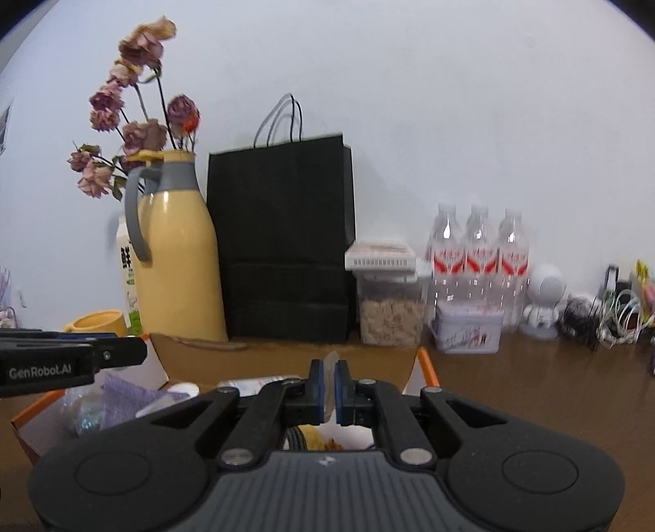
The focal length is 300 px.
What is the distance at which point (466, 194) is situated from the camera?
0.492m

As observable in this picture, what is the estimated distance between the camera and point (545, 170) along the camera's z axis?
439mm

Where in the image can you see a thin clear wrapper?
(330, 364)

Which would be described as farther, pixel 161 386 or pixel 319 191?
pixel 319 191

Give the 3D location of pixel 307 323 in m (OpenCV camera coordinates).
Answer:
(-0.033, 0.045, 0.487)

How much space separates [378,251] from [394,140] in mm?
234

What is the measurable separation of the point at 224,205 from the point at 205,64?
396 mm

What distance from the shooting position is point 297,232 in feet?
1.518

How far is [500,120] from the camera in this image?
1.430ft

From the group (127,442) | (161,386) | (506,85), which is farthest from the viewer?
(506,85)

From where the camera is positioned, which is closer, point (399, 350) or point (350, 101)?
point (399, 350)

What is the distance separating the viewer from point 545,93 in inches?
15.34

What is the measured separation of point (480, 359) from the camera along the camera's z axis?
40.4cm

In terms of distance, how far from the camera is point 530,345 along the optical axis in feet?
1.404

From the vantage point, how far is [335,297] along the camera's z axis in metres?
0.467

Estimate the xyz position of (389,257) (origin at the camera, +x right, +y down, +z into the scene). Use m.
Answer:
(0.082, -0.051, 0.399)

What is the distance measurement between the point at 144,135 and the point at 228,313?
1.135 feet

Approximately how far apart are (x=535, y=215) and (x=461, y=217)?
15.7 centimetres
